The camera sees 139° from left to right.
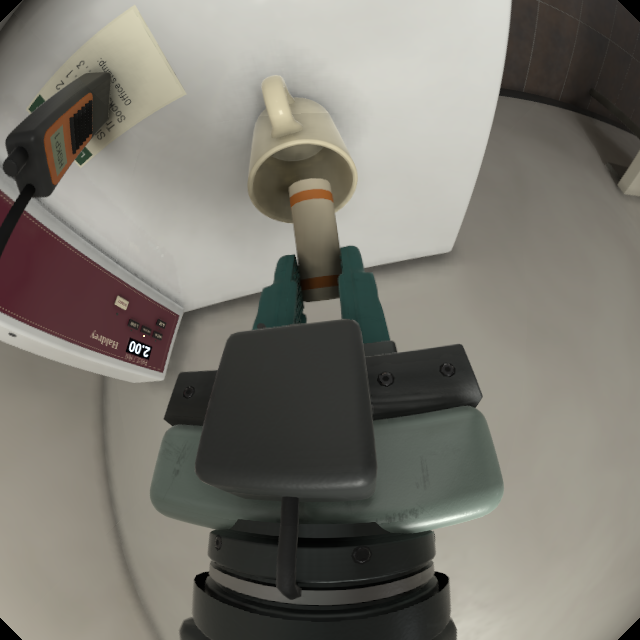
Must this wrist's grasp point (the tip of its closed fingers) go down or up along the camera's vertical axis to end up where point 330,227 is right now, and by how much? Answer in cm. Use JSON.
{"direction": "up", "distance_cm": 2.1}

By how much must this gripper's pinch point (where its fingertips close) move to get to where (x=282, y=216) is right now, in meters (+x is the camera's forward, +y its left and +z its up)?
(0.046, 0.031, 0.054)

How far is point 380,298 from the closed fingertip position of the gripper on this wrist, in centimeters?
32.8

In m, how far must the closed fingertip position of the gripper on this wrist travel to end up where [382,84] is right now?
0.191

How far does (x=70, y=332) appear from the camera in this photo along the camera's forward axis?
0.246 metres

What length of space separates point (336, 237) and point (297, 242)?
0.073 feet

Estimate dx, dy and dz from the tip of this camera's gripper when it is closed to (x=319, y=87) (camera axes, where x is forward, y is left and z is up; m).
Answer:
(0.011, 0.001, 0.173)

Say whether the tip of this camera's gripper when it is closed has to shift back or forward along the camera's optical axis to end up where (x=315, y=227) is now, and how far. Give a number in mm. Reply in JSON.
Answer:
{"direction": "back", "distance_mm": 19}

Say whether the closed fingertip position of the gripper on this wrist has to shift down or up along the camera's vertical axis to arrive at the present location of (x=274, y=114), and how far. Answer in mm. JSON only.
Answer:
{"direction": "up", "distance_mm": 94}

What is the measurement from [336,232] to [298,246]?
2.3 cm

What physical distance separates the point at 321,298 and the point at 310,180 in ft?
0.221

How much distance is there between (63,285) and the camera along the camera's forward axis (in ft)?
0.750

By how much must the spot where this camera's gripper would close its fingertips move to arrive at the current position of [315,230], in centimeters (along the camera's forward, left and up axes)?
(-1.8, 0.3, 1.9)

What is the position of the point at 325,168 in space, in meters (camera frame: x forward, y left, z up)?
(0.216, -0.005, 0.140)

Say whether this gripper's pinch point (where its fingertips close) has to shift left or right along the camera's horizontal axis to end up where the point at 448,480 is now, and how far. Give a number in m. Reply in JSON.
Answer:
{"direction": "right", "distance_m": 0.027}

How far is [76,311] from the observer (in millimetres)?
254

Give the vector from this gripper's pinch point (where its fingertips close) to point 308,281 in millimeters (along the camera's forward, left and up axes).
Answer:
(-13, 7, -9)

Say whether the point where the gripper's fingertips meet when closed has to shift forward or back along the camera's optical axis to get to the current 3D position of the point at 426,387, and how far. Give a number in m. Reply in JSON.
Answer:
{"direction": "back", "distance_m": 0.092}

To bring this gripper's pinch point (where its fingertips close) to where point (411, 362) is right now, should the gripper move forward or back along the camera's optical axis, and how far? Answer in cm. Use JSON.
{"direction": "back", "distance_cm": 8.5}

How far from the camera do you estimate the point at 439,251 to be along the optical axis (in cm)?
44.1
